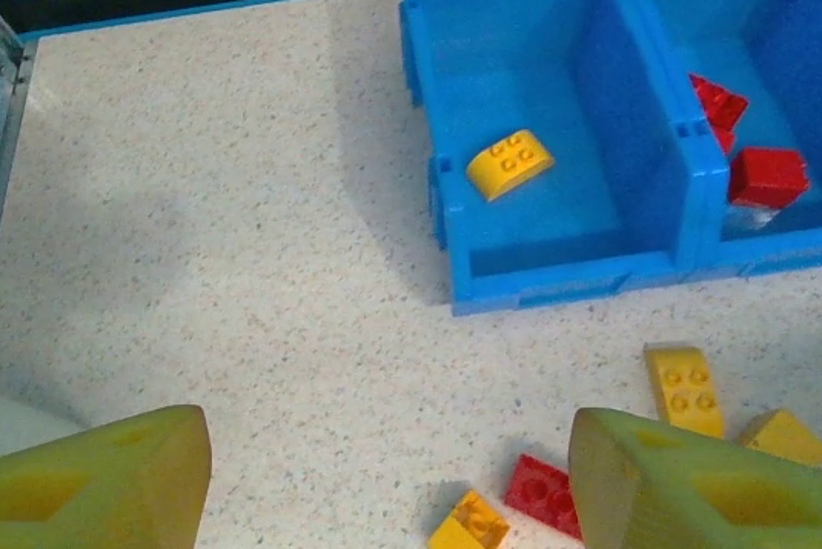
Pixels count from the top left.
[request] Which way in the frame, right or left, does the red brick at pixel 547,494 need to be nudged to align with the gripper?
[reply] Left
[request] Determine whether the gripper fingers lie to the left or right of the yellow brick at pixel 467,535 in image coordinates.
[reply] Left
[request] With this view, which vertical direction should the gripper go to avoid bumping into the yellow brick at pixel 467,535?
[reply] Up
